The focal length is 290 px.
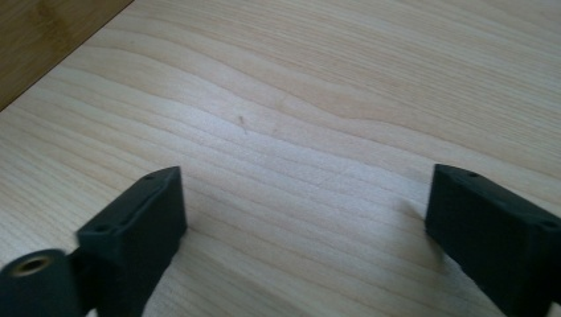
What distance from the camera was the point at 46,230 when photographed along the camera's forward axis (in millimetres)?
99

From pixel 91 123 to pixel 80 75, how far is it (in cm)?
3.1

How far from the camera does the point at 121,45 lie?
0.471 ft

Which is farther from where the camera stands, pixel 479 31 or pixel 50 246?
pixel 479 31

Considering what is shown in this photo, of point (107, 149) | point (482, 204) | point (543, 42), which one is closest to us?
point (482, 204)

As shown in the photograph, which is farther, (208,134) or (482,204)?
(208,134)

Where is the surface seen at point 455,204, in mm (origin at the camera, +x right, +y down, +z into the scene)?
(46, 12, 74)

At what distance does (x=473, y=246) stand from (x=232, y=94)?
0.103 metres

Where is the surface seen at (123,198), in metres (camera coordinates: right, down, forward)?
(-0.037, 0.009, 0.067)

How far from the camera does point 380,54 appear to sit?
0.140 metres

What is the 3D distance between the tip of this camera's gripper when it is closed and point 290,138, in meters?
0.016

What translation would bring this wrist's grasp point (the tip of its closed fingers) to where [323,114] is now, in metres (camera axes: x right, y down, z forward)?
(0.010, -0.025, 0.010)

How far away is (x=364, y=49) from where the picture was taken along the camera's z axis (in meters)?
0.142

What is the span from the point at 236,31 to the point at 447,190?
0.124 m

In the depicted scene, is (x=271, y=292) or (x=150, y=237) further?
(x=271, y=292)

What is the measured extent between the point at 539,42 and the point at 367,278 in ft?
0.493

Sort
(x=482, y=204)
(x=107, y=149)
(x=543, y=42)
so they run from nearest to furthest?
(x=482, y=204), (x=107, y=149), (x=543, y=42)

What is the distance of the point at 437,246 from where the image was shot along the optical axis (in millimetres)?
97

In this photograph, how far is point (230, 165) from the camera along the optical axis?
111 millimetres

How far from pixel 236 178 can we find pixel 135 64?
3.16 inches

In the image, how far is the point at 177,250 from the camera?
96mm

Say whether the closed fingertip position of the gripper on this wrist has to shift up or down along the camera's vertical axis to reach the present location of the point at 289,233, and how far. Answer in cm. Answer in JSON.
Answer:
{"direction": "down", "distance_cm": 1.9}

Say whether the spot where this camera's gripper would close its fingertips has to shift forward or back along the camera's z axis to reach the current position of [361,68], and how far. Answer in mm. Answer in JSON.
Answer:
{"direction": "forward", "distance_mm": 24}

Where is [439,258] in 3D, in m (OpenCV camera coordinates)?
(0.053, 0.033, 0.095)

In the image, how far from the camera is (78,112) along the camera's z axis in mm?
123

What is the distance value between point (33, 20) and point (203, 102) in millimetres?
79

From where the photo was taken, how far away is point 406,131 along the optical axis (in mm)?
119
